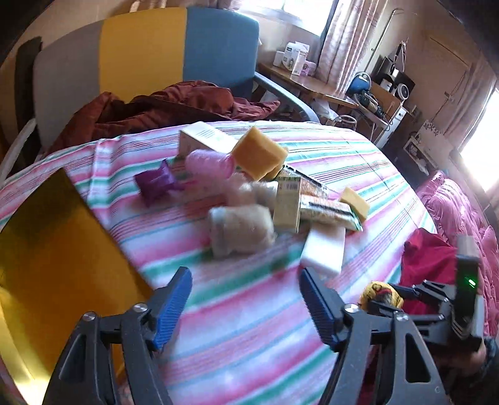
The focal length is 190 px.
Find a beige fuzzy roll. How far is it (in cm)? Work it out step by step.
Position in the image: (240, 229)
Endpoints: (209, 233), (273, 225)
Apparent size = sqrt((273 - 209)^2 + (233 - 225)^2) = 64 px
Real size ≈ 7.2 cm
Depth = focal length * real size / apparent size = 190 * 7.2 / 64 = 21.4 cm
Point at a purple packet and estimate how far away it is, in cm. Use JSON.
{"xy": [156, 182], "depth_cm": 23.4}
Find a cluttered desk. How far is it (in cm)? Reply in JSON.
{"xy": [327, 87], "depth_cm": 99.3}
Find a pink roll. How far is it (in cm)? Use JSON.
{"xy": [207, 165], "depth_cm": 24.3}
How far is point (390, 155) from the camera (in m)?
1.923
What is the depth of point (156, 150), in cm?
30.9
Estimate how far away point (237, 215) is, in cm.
20.9
